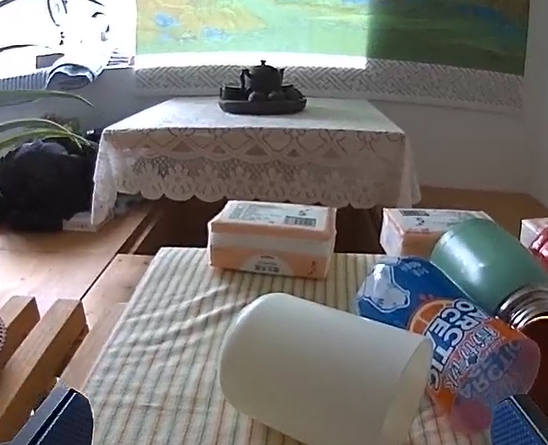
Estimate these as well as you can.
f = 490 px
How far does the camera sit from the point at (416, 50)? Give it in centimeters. 165.8 cm.
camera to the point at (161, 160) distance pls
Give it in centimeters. 112.7 cm.
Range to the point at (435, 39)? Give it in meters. 1.638 m.
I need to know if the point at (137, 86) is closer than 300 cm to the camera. Yes.
